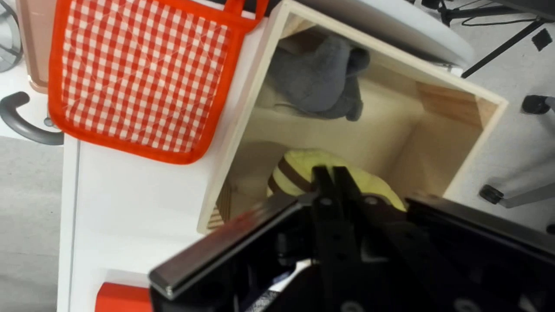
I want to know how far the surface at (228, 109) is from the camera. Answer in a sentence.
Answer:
The surface at (228, 109) appears at a camera distance of 21.7 centimeters.
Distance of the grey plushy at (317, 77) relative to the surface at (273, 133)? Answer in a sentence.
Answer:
The segment joining the surface at (273, 133) and the grey plushy at (317, 77) has a length of 7.1 centimeters.
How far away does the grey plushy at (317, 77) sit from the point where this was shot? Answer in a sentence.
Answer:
From the lens, the grey plushy at (317, 77) is about 16.1 centimeters away.
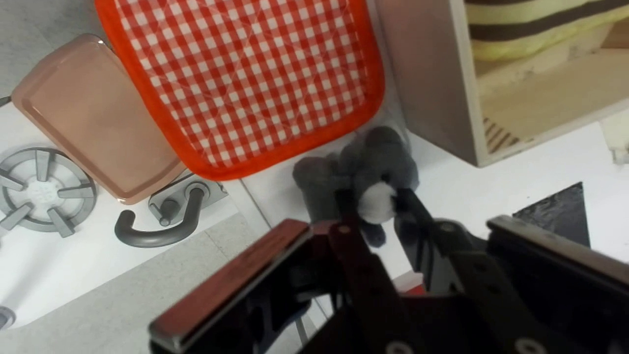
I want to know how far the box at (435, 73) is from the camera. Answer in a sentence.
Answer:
The box at (435, 73) appears at a camera distance of 14.0 centimeters.
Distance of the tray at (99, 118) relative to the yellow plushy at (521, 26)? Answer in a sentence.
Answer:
The segment joining the yellow plushy at (521, 26) and the tray at (99, 118) has a length of 53.3 centimeters.
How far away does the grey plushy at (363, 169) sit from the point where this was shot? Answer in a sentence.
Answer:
From the lens, the grey plushy at (363, 169) is about 16.6 centimeters away.
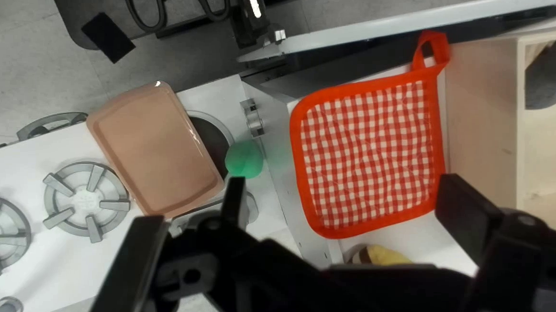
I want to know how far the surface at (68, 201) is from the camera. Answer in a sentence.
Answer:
The surface at (68, 201) appears at a camera distance of 58.9 centimeters.
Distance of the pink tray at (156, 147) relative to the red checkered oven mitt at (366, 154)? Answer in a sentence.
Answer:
The segment joining the red checkered oven mitt at (366, 154) and the pink tray at (156, 147) has a length of 43.6 centimeters.
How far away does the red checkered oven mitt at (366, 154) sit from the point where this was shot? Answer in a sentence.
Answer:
From the lens, the red checkered oven mitt at (366, 154) is about 24.6 centimeters away.
